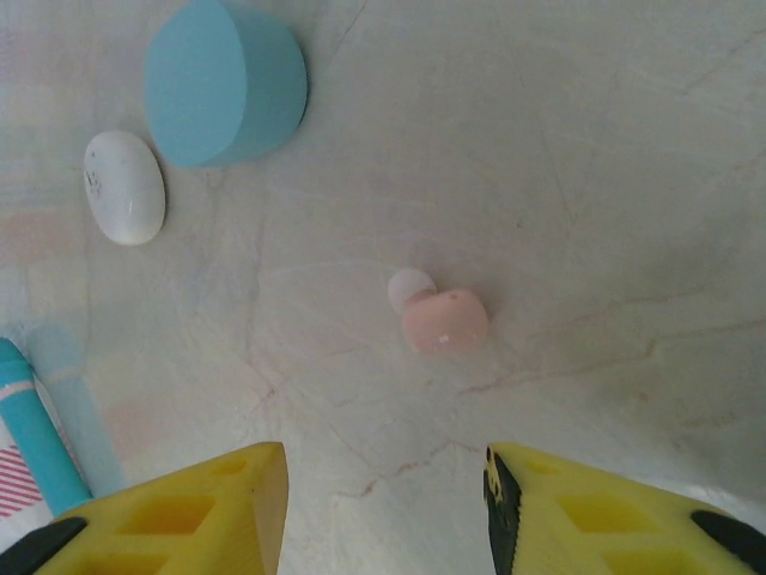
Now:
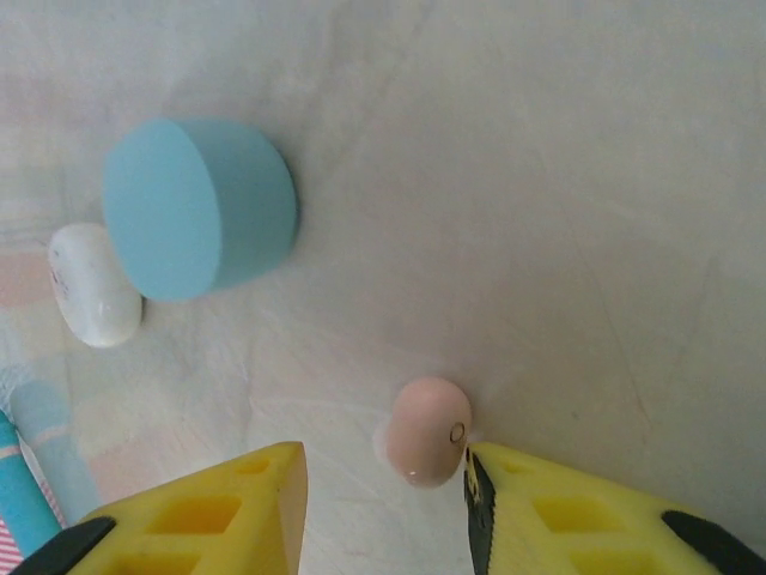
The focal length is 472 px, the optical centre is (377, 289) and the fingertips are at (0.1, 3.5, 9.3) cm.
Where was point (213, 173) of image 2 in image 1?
[242, 36]
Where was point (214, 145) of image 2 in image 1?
[244, 20]
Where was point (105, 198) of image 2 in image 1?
[147, 81]
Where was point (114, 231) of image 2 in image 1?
[152, 111]
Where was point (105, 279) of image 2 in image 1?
[136, 176]
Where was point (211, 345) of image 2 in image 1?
[226, 233]
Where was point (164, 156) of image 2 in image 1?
[203, 29]
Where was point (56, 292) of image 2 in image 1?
[90, 194]
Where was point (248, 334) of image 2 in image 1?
[259, 214]
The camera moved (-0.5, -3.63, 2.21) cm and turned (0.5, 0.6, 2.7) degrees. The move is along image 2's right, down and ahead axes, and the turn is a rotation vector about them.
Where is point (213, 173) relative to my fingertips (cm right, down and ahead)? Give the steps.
Same point in image 1: (242, 36)
Lens distortion: small
Corrected for the turn = (242, 36) rotated by (-0.5, -0.6, -2.7) degrees = (226, 47)
Shift in y = 47 − 173 = -126 px
Pixels from centre = 47 − 289 = -242 px
Depth = (focal length × move down − pixels from centre × move ahead) / shift = (472 × (-3.63) − (-242) × 2.21) / (-126) = (-1713.36 − (-534.82)) / (-126) = -1178.54 / (-126) = 9.4 cm
Right of the camera = (x − centre x) × depth / focal length = (213 − 377) × 9.4 / 472 = -3.3 cm
Down from the camera = (y − centre y) × depth / focal length = (173 − 289) × 9.4 / 472 = -2.3 cm
Offset = (right, down, depth) − fingertips = (-3.3, -2.3, 9.4) − (0.1, 3.5, 9.3) = (-3.4, -5.8, 0.1) cm
Would closing now pinch that exact spot? no
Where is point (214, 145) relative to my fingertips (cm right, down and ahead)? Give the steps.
Same point in image 1: (244, 20)
Lens distortion: small
Corrected for the turn = (244, 20) rotated by (-0.5, -0.6, -2.7) degrees = (227, 31)
Shift in y = 31 − 145 = -114 px
Pixels from centre = 31 − 289 = -258 px
Depth = (focal length × move down − pixels from centre × move ahead) / shift = (472 × (-3.63) − (-258) × 2.21) / (-114) = (-1713.36 − (-570.18)) / (-114) = -1143.18 / (-114) = 10.0 cm
Right of the camera = (x − centre x) × depth / focal length = (214 − 377) × 10.0 / 472 = -3.5 cm
Down from the camera = (y − centre y) × depth / focal length = (145 − 289) × 10.0 / 472 = -3.1 cm
Offset = (right, down, depth) − fingertips = (-3.5, -3.1, 10.0) − (0.1, 3.5, 9.3) = (-3.6, -6.6, 0.7) cm
Would closing now pinch that exact spot? no
